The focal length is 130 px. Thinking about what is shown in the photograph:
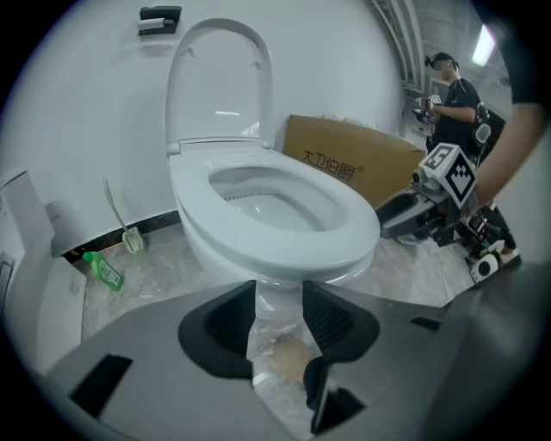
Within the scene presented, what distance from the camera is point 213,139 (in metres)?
0.371

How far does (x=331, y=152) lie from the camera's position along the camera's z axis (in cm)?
60.5

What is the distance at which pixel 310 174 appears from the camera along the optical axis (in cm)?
33.9

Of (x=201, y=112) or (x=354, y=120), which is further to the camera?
(x=354, y=120)

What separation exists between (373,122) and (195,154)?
2.382 m

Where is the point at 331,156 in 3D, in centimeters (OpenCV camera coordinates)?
(28.4, -33.1, 61.0)

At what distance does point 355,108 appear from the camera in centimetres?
105.2

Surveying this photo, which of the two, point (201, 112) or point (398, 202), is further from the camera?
point (201, 112)

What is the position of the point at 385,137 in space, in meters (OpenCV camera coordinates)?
(0.440, -0.337, 0.385)

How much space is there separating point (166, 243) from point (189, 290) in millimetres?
332

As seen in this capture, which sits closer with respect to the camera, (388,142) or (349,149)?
(388,142)

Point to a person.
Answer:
(452, 99)

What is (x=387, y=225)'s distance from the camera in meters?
0.164

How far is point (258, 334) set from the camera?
0.364 m

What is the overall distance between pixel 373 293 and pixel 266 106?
0.979 meters

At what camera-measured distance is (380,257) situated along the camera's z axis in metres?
0.706

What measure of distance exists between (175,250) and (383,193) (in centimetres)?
102.5

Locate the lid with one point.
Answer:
(219, 82)

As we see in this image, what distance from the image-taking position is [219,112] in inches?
13.86
